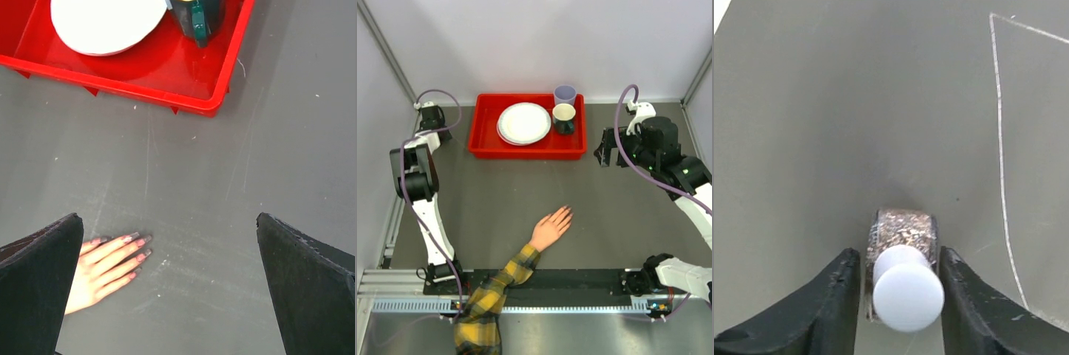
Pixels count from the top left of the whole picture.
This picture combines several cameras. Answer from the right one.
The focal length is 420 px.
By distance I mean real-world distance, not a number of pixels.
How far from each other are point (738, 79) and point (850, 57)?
42 mm

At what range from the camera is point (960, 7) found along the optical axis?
0.158 metres

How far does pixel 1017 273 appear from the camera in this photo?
0.154 metres

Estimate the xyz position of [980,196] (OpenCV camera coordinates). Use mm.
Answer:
(33, 7, 155)

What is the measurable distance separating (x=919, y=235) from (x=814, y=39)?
0.085 meters

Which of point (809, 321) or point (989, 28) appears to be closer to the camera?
point (809, 321)

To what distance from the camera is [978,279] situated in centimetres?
11.2

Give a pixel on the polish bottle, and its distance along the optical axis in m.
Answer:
[904,231], 0.121 m

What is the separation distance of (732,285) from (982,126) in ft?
0.363

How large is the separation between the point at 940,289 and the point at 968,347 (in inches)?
0.59

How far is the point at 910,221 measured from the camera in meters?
0.125

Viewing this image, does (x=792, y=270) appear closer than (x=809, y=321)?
No

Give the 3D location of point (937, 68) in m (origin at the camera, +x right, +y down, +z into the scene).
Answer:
(0.017, -0.040, 0.157)

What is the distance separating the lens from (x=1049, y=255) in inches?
6.09

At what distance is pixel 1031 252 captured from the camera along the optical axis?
0.155 meters

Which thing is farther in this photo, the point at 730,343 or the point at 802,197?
the point at 802,197

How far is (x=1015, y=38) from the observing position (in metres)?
0.158

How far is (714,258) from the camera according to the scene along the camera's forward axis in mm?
152
